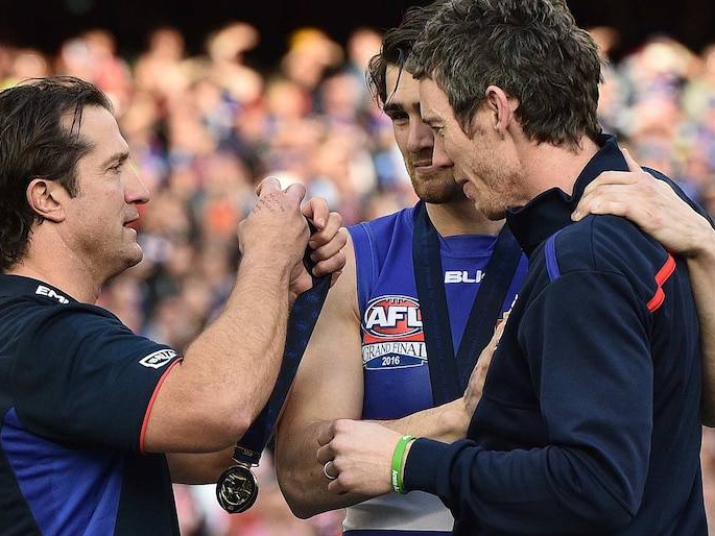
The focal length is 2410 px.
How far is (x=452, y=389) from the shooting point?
229 inches

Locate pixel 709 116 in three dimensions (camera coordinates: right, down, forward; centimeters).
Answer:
(317, -137, 2171)

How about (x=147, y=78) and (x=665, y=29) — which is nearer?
(x=147, y=78)

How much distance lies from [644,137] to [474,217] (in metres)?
14.9

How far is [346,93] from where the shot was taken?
21.1 metres

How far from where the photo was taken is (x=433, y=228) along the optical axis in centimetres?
636

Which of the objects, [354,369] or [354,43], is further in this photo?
[354,43]

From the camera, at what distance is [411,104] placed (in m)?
6.32

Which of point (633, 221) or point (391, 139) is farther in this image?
point (391, 139)

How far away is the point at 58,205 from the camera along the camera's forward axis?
5.23 m

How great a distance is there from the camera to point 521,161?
4.85m

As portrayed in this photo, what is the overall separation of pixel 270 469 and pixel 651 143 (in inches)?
271

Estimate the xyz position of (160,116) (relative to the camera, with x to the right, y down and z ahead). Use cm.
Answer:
(-167, -128, 2031)

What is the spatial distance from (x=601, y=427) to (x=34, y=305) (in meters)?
1.45

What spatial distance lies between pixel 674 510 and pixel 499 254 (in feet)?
5.58

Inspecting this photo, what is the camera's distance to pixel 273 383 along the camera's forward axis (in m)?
4.88

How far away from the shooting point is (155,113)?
20262mm

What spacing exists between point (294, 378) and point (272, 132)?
47.3 feet

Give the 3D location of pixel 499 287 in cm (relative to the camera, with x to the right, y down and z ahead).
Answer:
(35, 5, 600)

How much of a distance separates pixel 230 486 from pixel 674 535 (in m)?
1.40

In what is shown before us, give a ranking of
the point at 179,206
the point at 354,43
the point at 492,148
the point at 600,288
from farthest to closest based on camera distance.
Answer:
the point at 354,43, the point at 179,206, the point at 492,148, the point at 600,288

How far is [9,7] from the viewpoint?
25629mm

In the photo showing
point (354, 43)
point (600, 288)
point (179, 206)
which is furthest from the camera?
point (354, 43)
